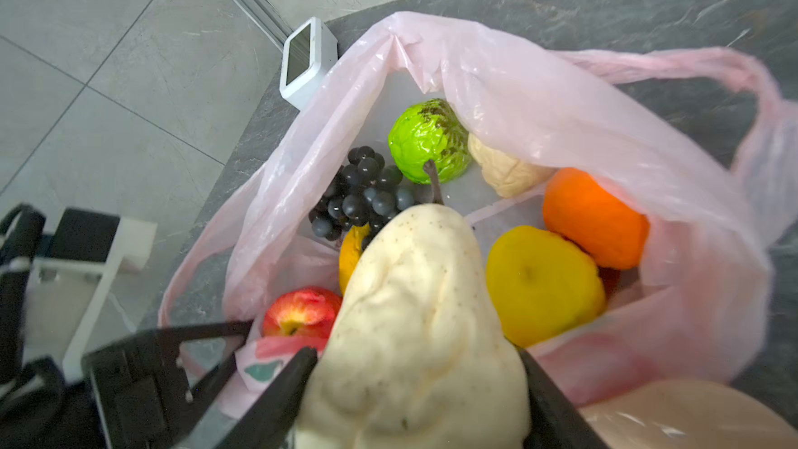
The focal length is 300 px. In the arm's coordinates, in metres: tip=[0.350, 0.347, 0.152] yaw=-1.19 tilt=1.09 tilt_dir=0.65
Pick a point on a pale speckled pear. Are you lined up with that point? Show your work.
Pale speckled pear: pixel (413, 293)
Where the gripper would land, going straight down: (411, 362)
Error right in the picture: about 0.014 m
Error up in the picture: about 0.013 m
Picture right, in the arm's axes = (cos(yaw), sin(yaw)) = (cos(-1.19), sin(-1.19)) = (0.372, -0.928)
Picture up, in the arm's axes = (-sin(yaw), cos(yaw)) = (0.928, 0.372)
Move = error right * picture right + error up * picture up = 0.014 * (0.372, -0.928) + 0.013 * (0.928, 0.372) = (0.017, -0.008) m
Goal = tip + move = (0.350, 0.347) + (0.017, -0.008) = (0.367, 0.339) m
Length of the move = sqrt(0.017^2 + (-0.008)^2) = 0.019 m
Lined up (within 0.02 m)? 0.019 < 0.02, so yes
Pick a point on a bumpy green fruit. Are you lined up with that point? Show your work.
Bumpy green fruit: pixel (428, 142)
Where the gripper would land, going straight down: (411, 362)
Error right in the picture: about -0.022 m, ignoring height (the point only appears right of the landing spot because of the viewpoint)
Error up in the picture: about 0.146 m
Picture right, in the arm's axes = (cos(yaw), sin(yaw)) = (cos(-1.19), sin(-1.19)) = (0.372, -0.928)
Picture up, in the arm's axes = (-sin(yaw), cos(yaw)) = (0.928, 0.372)
Move = error right * picture right + error up * picture up = -0.022 * (0.372, -0.928) + 0.146 * (0.928, 0.372) = (0.127, 0.075) m
Goal = tip + move = (0.350, 0.347) + (0.127, 0.075) = (0.477, 0.422) m
Length of the move = sqrt(0.127^2 + 0.075^2) = 0.147 m
Lined up (within 0.02 m)? 0.147 >= 0.02, so no
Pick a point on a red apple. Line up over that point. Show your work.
Red apple: pixel (300, 311)
Where the gripper would land, going straight down: (411, 362)
Error right in the picture: about -0.129 m
Error up in the picture: about 0.040 m
Picture right, in the arm's axes = (cos(yaw), sin(yaw)) = (cos(-1.19), sin(-1.19)) = (0.372, -0.928)
Picture up, in the arm's axes = (-sin(yaw), cos(yaw)) = (0.928, 0.372)
Move = error right * picture right + error up * picture up = -0.129 * (0.372, -0.928) + 0.040 * (0.928, 0.372) = (-0.011, 0.135) m
Goal = tip + move = (0.350, 0.347) + (-0.011, 0.135) = (0.339, 0.482) m
Length of the move = sqrt((-0.011)^2 + 0.135^2) = 0.135 m
Lined up before moving (within 0.02 m)? 0.135 >= 0.02, so no
